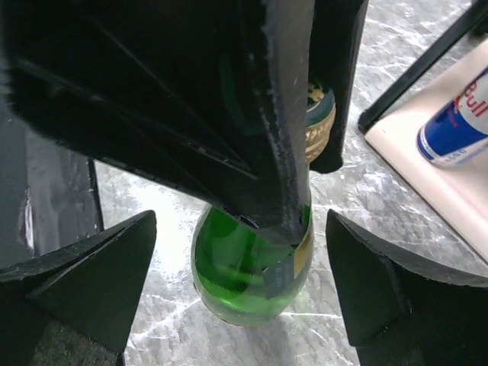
[request] To get my fingers lined up with the bottle @ (248, 277), which way and how far do I move sideways, in centimeters?
[reply] 0.5 to the right
[request] Along the tool's pointing axis, how far past the tip is the silver-and-blue can, in centimeters? Number only.
[reply] 11.5
[request] Is the silver-and-blue can to the gripper's left or to its right?
[reply] right
